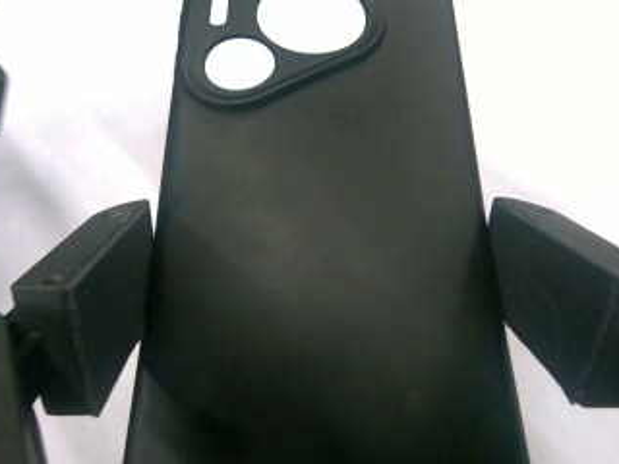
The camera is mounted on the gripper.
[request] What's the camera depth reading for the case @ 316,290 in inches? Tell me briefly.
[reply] 3.5 inches.
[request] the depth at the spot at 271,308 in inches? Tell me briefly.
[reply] Estimated at 3.5 inches.
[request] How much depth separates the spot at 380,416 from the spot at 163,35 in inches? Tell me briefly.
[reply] About 7.5 inches further away.
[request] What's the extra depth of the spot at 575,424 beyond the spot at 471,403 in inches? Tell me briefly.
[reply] by 2.1 inches
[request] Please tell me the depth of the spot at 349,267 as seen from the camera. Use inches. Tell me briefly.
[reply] Estimated at 3.6 inches.
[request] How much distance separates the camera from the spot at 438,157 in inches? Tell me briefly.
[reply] Roughly 4.0 inches.
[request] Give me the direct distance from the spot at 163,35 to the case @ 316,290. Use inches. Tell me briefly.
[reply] Roughly 9.9 inches.
